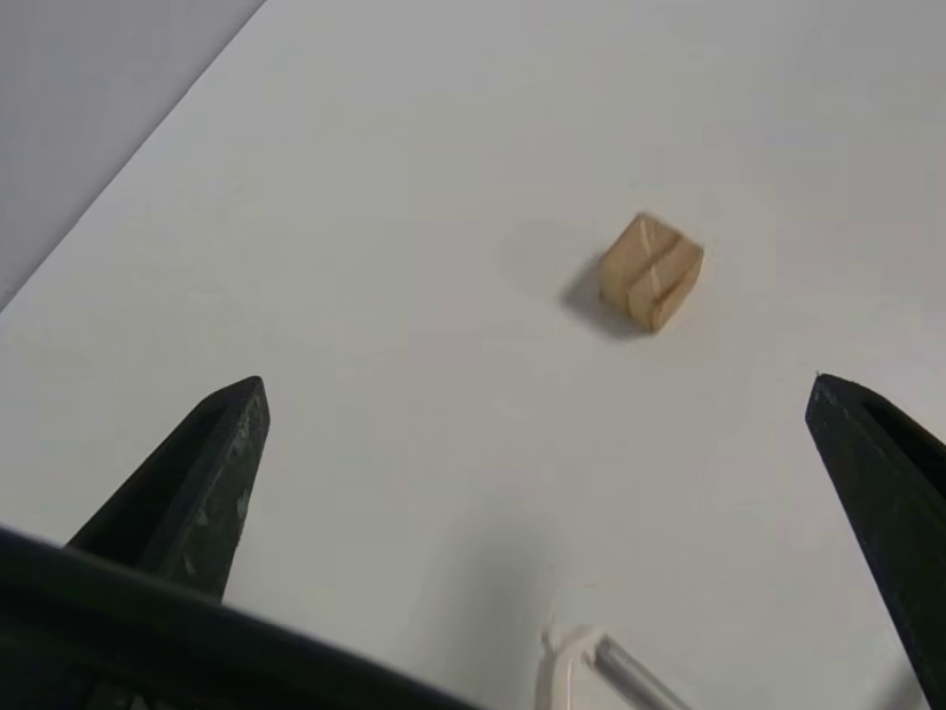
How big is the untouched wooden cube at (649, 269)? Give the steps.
Real size ≈ 3.1 cm
Edge pixels: (620, 310), (678, 230)
Apparent size = √((678 - 620)² + (310 - 230)²) = 99 px
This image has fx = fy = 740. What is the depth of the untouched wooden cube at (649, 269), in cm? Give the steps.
Depth = focal length · real size / apparent size = 740 · 3.1 / 99 = 23.2 cm
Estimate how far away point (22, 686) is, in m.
0.066
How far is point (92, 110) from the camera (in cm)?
29.4
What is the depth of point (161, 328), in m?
0.296
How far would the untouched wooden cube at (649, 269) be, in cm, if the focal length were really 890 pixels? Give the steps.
Depth = focal length · real size / apparent size = 890 · 3.1 / 99 = 27.9 cm
